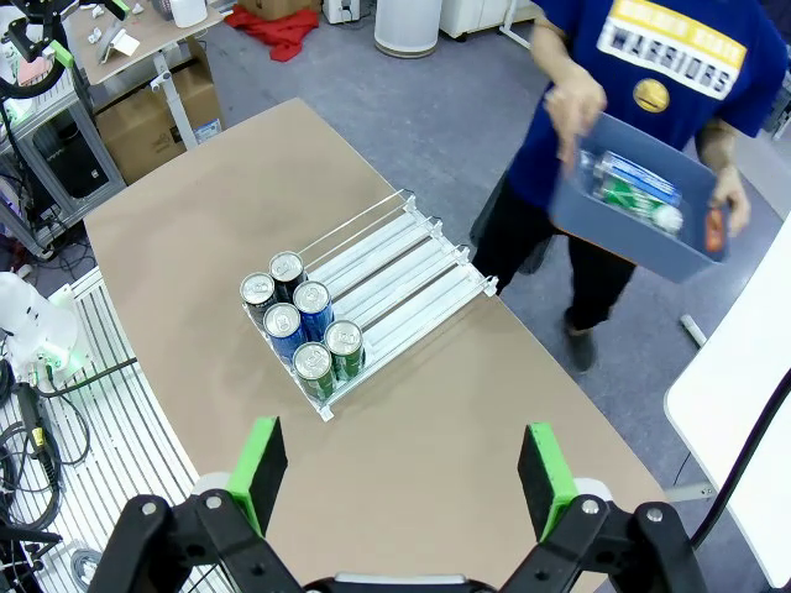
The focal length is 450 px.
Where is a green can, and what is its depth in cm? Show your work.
Pixel: (344, 336)
Edges: (330, 352), (362, 347)
Size in the image = sqrt((362 - 330)^2 + (352 - 347)^2) = 32 px
True size: about 4.3 cm
Distance from the camera = focal length * true size / size in the image = 450 * 4.3 / 32 = 60.5 cm
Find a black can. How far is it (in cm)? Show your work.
Pixel: (287, 271)
Edges: (275, 281), (304, 271)
Size in the image = sqrt((304 - 275)^2 + (281 - 271)^2) = 31 px
True size: about 4.6 cm
Distance from the camera = focal length * true size / size in the image = 450 * 4.6 / 31 = 66.8 cm
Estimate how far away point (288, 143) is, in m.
0.924
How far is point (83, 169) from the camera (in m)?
1.647
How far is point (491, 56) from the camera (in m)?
2.468
